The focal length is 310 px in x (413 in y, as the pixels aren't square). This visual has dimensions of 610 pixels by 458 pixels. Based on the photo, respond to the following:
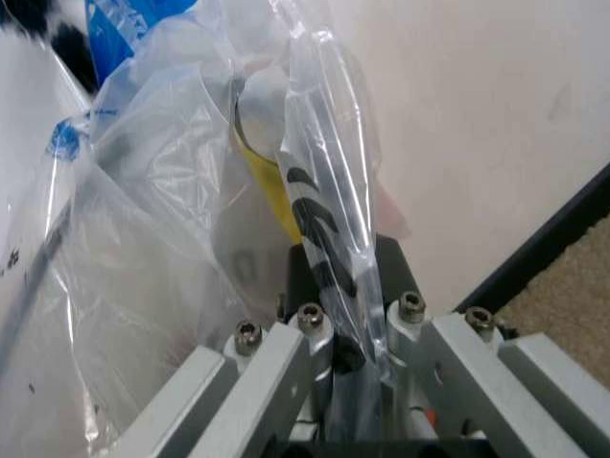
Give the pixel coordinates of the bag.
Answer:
(330,229)

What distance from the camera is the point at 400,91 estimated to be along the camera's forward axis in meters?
0.343

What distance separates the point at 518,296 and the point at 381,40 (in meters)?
0.343

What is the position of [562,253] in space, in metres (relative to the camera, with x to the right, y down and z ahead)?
(0.360, 0.025, 0.434)

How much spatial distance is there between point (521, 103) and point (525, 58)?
37 mm

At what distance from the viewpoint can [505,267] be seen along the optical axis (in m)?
0.438

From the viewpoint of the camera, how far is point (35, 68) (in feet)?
0.999

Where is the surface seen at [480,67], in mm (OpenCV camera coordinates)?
(192, -133, 342)

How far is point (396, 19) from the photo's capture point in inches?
12.50

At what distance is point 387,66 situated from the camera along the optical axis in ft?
1.092

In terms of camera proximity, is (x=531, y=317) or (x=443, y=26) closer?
(x=443, y=26)

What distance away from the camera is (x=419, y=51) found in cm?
33.0

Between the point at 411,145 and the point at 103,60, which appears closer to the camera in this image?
the point at 103,60

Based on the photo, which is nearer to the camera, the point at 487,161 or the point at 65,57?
the point at 65,57

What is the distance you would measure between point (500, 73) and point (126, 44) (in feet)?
1.202

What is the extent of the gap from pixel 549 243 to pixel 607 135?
11.6 centimetres

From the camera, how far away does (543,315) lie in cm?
41.6

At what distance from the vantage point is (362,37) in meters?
0.321
